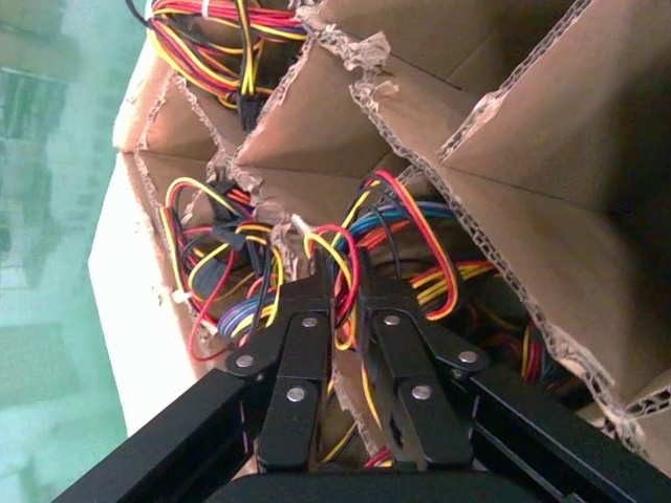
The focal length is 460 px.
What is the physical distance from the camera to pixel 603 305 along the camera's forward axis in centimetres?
16.9

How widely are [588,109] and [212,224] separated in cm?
19.1

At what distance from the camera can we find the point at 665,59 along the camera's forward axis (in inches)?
6.89

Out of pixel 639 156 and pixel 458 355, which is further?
pixel 639 156

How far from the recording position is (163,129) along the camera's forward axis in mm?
312

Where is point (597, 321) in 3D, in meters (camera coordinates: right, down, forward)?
(0.085, 0.023, 0.152)

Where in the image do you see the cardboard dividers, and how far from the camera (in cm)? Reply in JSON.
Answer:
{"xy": [516, 262], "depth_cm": 14.5}

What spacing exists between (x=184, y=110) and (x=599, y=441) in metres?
0.298

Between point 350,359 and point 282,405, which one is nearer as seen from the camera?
point 282,405

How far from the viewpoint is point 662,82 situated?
188 mm

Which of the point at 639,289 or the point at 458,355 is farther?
the point at 639,289

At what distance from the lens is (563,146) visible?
0.194 metres

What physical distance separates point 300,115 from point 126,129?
153 millimetres

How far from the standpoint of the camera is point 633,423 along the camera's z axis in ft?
0.387

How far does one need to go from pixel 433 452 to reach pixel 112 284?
319 mm

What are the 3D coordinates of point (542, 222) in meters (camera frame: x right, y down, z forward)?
(0.085, -0.012, 0.192)

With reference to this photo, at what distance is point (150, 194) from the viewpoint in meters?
0.299

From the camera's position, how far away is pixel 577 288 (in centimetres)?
16.4
